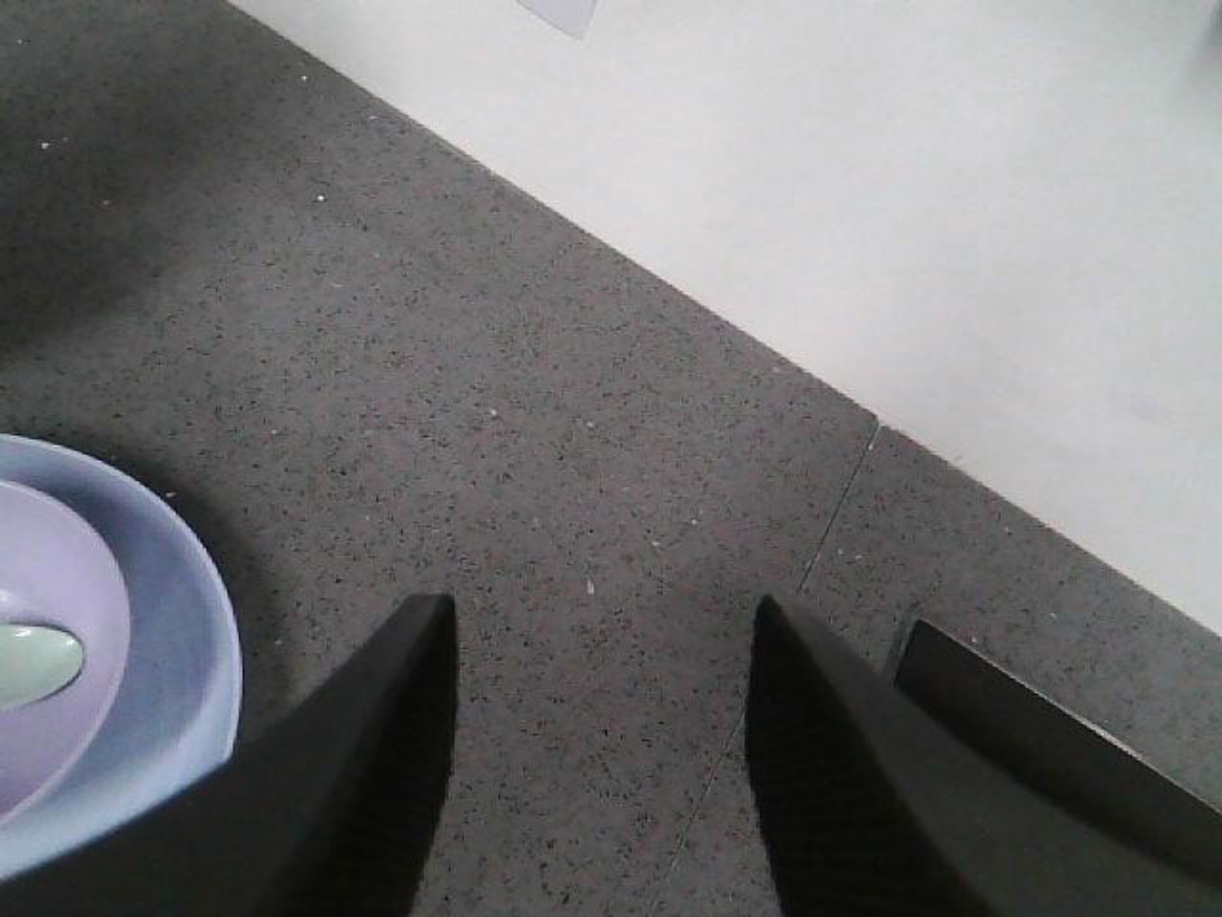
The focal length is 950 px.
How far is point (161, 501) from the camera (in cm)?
39.5
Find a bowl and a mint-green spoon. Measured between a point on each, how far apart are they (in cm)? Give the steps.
Bowl: at (62, 581), depth ≈ 37.8 cm
Mint-green spoon: at (41, 658), depth ≈ 36.6 cm
Difference across the image ≈ 2.7 cm
Depth difference = 37.8 - 36.6 = 1.2 cm
Distance = sqrt(difference across the image^2 + depth difference^2) = sqrt(2.7^2 + 1.2^2) = 3.0 cm
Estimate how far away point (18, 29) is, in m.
0.54
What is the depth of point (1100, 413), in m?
0.48
